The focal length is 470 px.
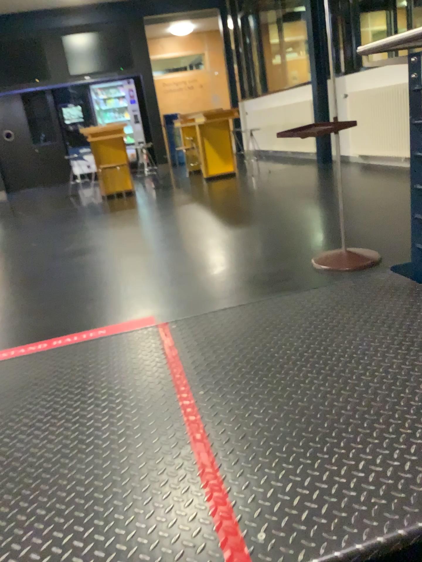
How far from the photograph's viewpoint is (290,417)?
1.29 m

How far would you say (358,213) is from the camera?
10.9 feet

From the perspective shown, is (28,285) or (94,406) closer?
(94,406)

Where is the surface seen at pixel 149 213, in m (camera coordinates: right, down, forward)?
(-0.60, -0.62, 4.69)

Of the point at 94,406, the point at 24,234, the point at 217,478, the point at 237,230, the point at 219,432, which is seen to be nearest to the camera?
the point at 217,478

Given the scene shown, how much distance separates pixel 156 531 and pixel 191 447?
261 mm

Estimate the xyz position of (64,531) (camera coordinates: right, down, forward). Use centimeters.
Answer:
(-32, 56, 103)

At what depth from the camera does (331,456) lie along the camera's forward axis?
3.67ft

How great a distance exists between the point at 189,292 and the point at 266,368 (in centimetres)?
89

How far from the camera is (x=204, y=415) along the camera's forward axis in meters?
1.36

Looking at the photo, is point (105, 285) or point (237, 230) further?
point (237, 230)

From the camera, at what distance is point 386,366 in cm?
145

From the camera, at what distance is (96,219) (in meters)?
4.81

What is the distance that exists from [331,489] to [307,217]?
2715 millimetres

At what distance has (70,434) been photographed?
53.6 inches

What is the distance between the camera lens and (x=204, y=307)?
214 cm

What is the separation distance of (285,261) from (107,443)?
1.59m

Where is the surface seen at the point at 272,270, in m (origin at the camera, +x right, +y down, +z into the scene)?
(0.33, -0.03, 2.50)

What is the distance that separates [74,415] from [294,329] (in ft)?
2.79

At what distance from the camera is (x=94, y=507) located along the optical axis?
3.55 ft

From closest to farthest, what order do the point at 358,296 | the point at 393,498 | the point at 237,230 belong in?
the point at 393,498 < the point at 358,296 < the point at 237,230

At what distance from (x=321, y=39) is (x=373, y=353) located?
4.96ft

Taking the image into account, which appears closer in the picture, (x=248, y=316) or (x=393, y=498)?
(x=393, y=498)
